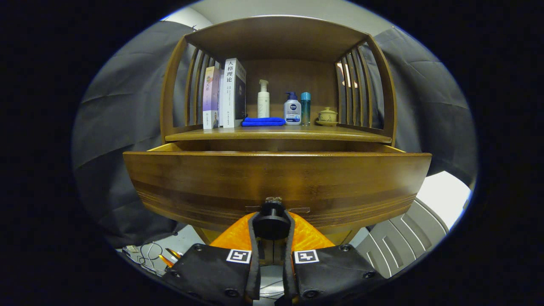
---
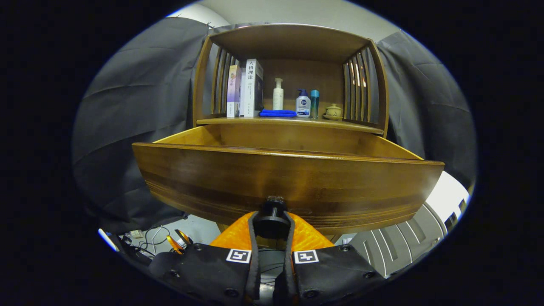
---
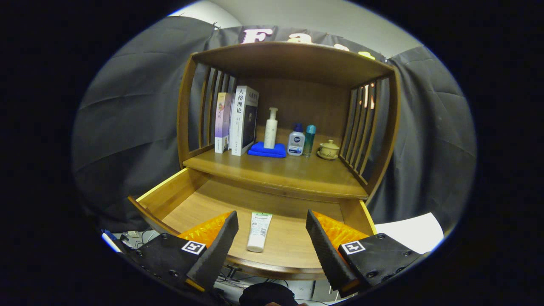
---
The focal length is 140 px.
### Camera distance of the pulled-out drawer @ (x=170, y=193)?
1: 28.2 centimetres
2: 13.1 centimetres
1

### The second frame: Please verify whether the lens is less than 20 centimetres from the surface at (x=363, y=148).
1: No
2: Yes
1

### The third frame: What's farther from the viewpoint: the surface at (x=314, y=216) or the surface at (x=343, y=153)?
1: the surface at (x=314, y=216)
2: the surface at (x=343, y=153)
2

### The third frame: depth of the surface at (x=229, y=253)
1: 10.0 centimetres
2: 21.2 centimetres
2

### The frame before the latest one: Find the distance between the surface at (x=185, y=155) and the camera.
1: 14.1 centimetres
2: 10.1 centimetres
1

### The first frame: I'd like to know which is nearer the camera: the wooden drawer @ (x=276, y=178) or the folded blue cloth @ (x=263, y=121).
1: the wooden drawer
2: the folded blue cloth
1

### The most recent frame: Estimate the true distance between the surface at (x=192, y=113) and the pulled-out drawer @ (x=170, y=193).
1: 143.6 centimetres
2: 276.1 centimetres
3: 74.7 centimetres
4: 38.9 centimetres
3

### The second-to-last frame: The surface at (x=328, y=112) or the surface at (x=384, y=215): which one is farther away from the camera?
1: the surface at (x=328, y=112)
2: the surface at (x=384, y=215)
1

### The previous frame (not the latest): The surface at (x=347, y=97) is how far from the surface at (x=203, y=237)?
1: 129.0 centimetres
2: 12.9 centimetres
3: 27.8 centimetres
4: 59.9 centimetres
1

